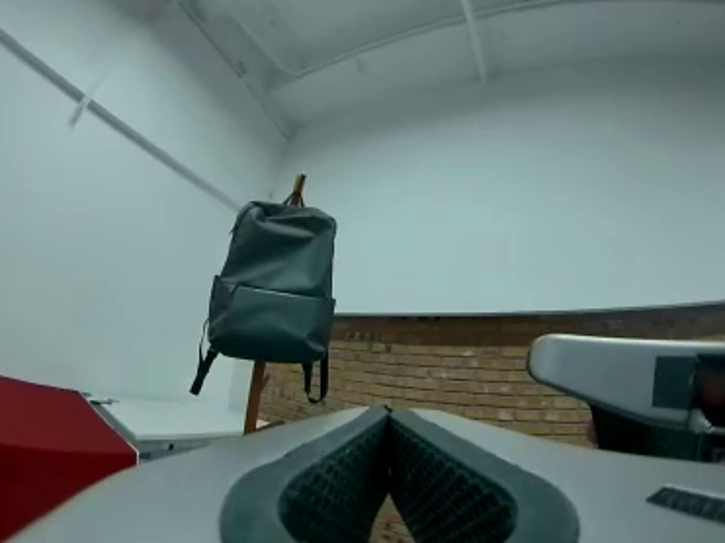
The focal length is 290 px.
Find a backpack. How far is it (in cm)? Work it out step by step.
Position in the image: (274, 280)
Endpoints: (211, 289), (333, 314)
Span in pixels = √((333 − 211)² + (314 − 289)²) = 125 px
Physical span ≈ 31.3 cm
Distance from the camera = focal length × physical span ÷ span in pixels = 290 × 31.3 ÷ 125 = 72.6 cm
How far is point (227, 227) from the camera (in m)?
1.95
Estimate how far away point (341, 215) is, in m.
1.94
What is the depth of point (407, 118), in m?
2.02
